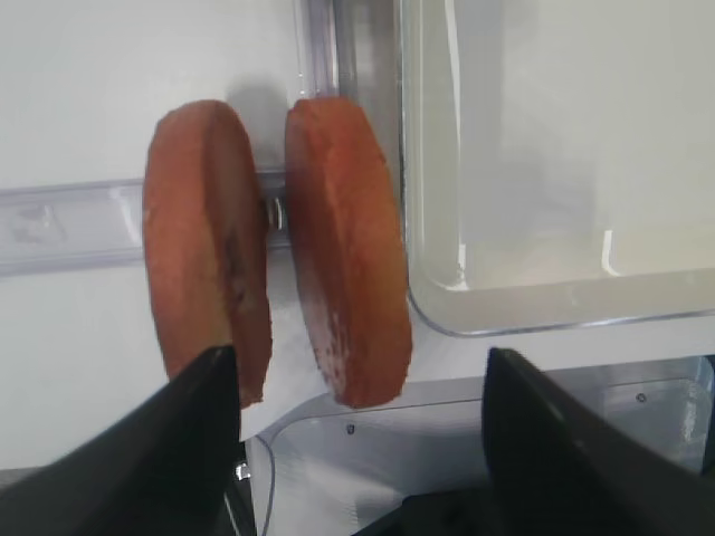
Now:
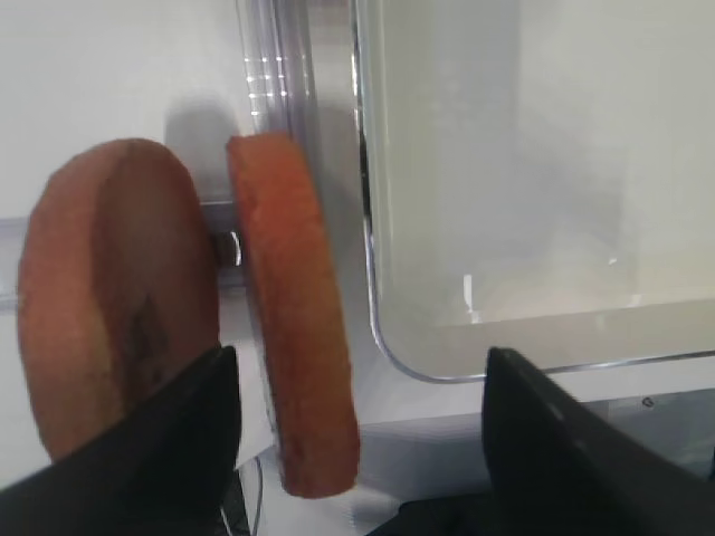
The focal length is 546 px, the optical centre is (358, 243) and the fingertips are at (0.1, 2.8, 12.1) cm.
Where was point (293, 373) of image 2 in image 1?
[362, 280]
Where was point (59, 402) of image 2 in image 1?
[176, 300]
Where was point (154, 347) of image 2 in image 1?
[239, 271]
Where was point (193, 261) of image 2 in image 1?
[254, 215]
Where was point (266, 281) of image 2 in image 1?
[340, 206]
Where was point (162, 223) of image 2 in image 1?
[237, 174]
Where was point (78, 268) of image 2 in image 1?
[193, 190]
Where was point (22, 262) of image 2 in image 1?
[146, 187]
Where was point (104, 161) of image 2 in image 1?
[200, 113]
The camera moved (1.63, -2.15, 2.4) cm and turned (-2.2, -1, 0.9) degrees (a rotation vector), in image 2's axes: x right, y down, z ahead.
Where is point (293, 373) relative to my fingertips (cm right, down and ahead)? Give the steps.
In image 1: (362, 280)
Lens distortion: small
With the camera's turn undone = (362, 280) rotated by (2.2, 1, -0.9) degrees = (372, 259)
Shift in y = 259 - 373 = -114 px
Pixels from centre = 259 - 243 = 16 px
Depth = (focal length * move down - pixels from centre * move ahead) / shift = (546 * (-2.15) - 16 * 2.4) / (-114) = (-1173.9 - 38.4) / (-114) = -1212.3 / (-114) = 10.6 cm
Right of the camera = (x - centre x) * depth / focal length = (293 - 358) * 10.6 / 546 = -1.3 cm
Down from the camera = (y - centre y) * depth / focal length = (373 - 243) * 10.6 / 546 = 2.5 cm
From the fingertips = (right, down, depth) - fingertips = (-1.3, 2.5, 10.6) - (0.1, 2.8, 12.1) = (-1.4, -0.3, -1.5) cm
Between the fingers? yes
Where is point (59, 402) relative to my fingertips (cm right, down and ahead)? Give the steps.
In image 1: (176, 300)
Lens distortion: small
With the camera's turn undone = (176, 300) rotated by (2.2, 1, -0.9) degrees = (188, 281)
Shift in x = 188 - 59 = 129 px
Pixels from centre = 188 - 358 = -170 px
Depth = (focal length * move right - pixels from centre * move ahead) / shift = (546 * 1.63 - (-170) * 2.4) / 129 = (889.98 - (-408)) / 129 = 1297.98 / 129 = 10.1 cm
Right of the camera = (x - centre x) * depth / focal length = (59 - 358) * 10.1 / 546 = -5.5 cm
Down from the camera = (y - centre y) * depth / focal length = (402 - 243) * 10.1 / 546 = 2.9 cm
From the fingertips = (right, down, depth) - fingertips = (-5.5, 2.9, 10.1) - (0.1, 2.8, 12.1) = (-5.6, 0.1, -2.0) cm
Between the fingers? no
